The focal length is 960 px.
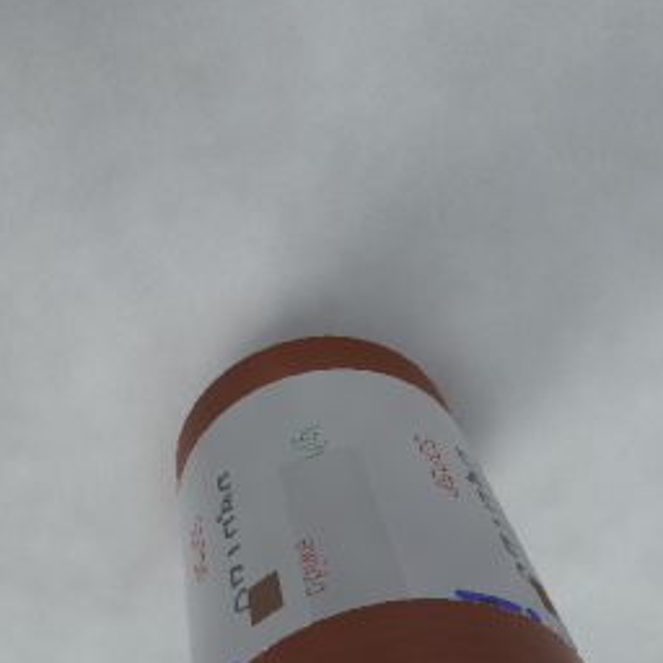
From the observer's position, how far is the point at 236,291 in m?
0.206

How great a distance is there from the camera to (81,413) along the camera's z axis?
0.696 feet

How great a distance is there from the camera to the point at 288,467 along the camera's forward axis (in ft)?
0.572

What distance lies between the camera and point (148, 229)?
19.6 cm

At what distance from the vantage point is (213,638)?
15.5 centimetres

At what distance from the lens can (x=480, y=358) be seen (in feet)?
0.738

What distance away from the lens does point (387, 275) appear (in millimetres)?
211

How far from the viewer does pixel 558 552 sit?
0.258 m

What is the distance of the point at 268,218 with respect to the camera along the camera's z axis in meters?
0.200
